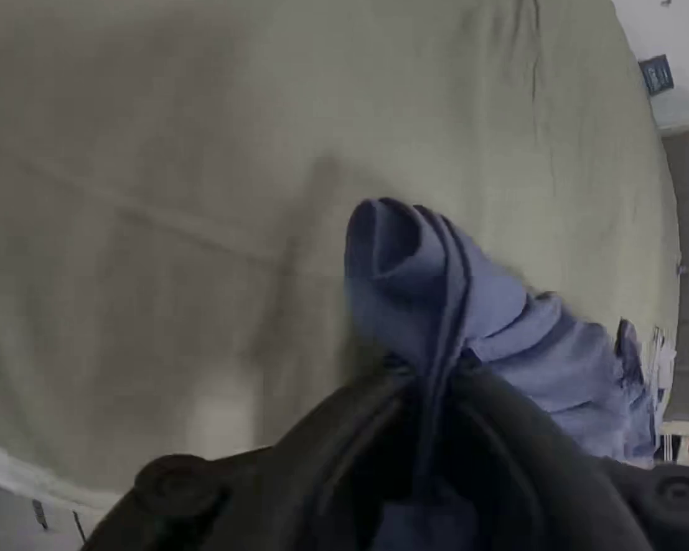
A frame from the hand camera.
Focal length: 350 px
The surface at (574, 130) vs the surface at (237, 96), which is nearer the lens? the surface at (237, 96)
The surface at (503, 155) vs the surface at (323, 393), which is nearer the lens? the surface at (323, 393)
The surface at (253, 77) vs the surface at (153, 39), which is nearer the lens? the surface at (153, 39)
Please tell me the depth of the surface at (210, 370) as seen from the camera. about 0.124 m
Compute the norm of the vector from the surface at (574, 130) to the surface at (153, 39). about 0.387 m
